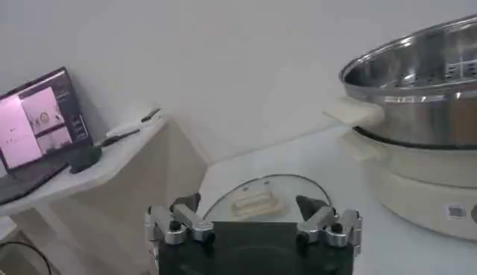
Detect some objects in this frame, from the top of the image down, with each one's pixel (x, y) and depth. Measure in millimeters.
1. stainless steel steamer pot: [418, 90], 250 mm
2. laptop: [42, 124], 803 mm
3. black computer mouse: [79, 161], 577 mm
4. white electric cooker: [434, 190], 302 mm
5. glass pot lid: [269, 198], 503 mm

